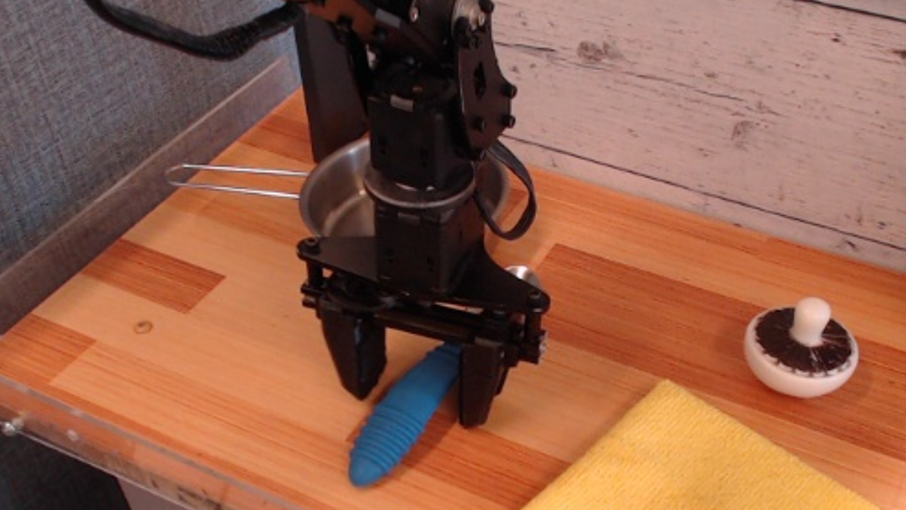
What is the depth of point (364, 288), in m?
0.452
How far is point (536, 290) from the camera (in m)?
0.430
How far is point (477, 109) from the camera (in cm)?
37.9
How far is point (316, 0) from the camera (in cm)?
28.6
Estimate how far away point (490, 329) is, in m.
0.432
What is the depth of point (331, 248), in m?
0.441
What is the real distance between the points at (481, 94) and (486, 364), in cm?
10.6
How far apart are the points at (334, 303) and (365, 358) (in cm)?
3.8
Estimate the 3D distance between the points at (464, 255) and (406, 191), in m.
0.050
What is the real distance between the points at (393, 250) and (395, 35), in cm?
10.7
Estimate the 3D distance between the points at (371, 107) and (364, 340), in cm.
11.4
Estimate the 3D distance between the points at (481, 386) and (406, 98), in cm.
12.1
